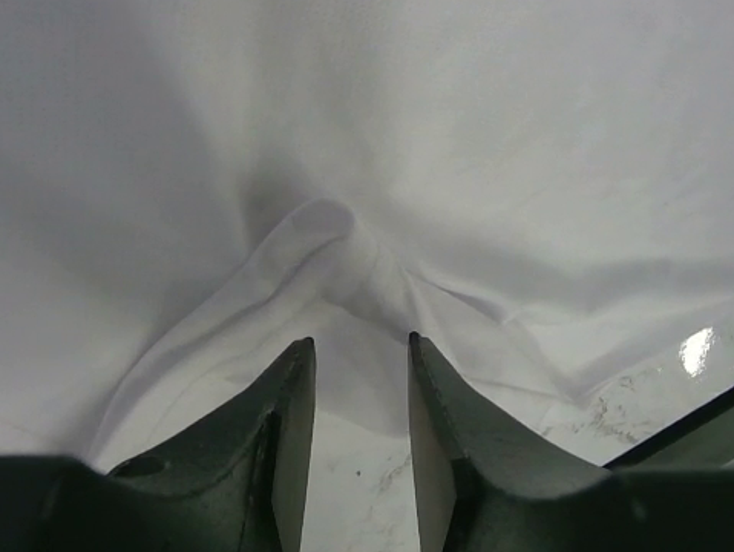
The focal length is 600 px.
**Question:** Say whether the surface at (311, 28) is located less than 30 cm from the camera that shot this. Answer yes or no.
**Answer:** Yes.

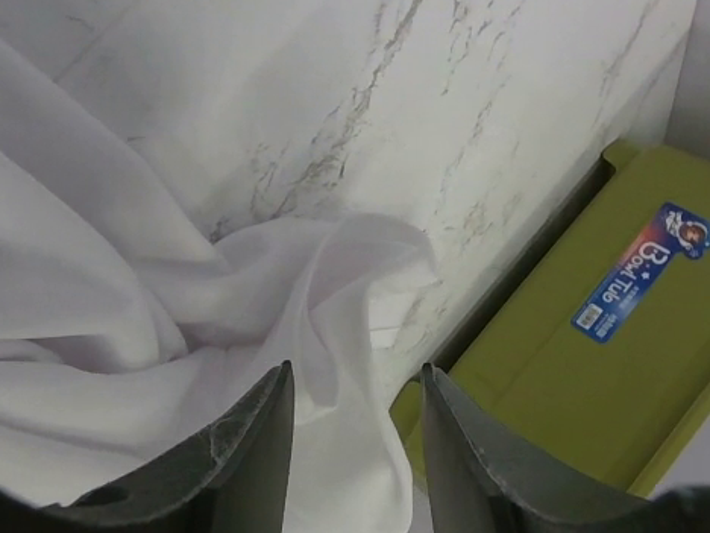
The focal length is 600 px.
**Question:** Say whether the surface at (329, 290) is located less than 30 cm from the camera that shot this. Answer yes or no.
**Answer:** Yes.

